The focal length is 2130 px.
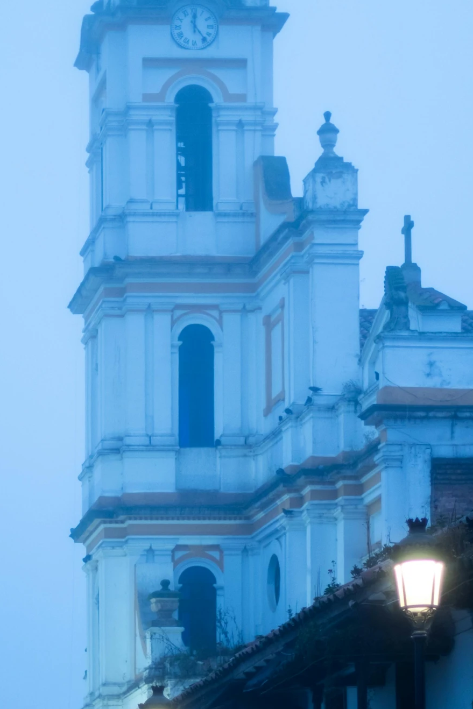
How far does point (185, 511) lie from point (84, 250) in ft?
23.0

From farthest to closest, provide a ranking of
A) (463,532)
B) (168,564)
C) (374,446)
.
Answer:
(168,564) → (374,446) → (463,532)

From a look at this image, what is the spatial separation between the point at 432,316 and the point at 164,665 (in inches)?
341

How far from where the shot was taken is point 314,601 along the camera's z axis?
23.6m

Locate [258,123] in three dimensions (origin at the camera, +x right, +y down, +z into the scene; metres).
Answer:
(0.45, -4.75, 44.12)

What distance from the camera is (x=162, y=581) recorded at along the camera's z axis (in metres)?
41.8

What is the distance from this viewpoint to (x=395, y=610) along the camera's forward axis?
20240 millimetres

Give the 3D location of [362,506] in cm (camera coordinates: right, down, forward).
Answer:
(222, 267, 3751)

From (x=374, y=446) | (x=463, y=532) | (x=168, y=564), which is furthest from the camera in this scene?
(x=168, y=564)

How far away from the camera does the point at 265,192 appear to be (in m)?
43.0

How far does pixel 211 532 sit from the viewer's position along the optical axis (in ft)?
141

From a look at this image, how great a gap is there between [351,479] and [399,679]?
1518 centimetres

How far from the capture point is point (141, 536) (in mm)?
43149

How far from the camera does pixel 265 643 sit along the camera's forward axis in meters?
25.9

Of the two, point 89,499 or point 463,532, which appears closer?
point 463,532

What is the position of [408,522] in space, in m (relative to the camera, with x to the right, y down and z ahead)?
(1.27, 1.25, 15.81)

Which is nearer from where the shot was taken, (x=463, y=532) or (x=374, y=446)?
(x=463, y=532)

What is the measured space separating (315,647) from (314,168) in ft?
60.7

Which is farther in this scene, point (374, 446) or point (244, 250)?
point (244, 250)

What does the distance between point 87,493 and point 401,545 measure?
1187 inches

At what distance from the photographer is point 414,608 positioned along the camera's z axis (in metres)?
14.8

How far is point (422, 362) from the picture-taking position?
1337 inches

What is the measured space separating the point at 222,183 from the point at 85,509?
7.60 metres
